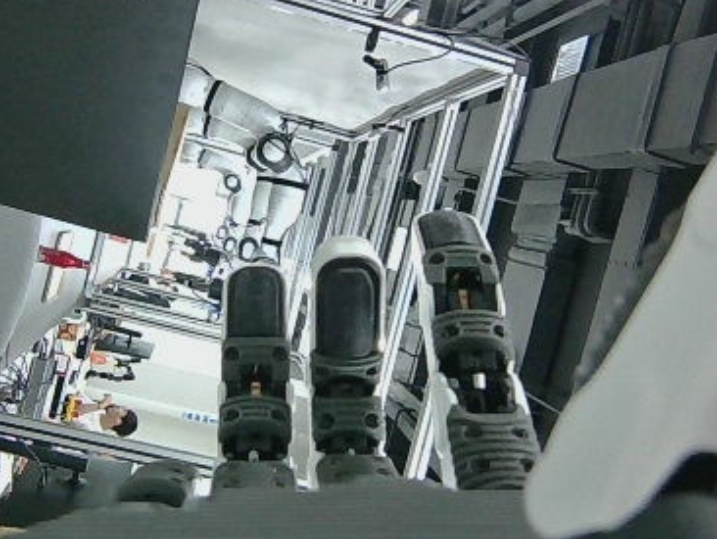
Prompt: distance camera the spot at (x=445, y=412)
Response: 19.8 cm.

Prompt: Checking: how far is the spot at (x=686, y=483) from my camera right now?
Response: 8.8 cm.

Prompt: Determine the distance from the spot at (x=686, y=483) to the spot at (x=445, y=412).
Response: 11.1 cm.

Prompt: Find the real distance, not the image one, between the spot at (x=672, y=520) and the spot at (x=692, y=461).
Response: 0.7 cm.

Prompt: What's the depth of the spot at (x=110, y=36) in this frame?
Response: 70.8 cm.

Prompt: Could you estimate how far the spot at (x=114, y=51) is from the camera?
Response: 71.4 cm.

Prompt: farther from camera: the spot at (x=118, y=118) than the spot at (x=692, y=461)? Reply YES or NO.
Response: YES.

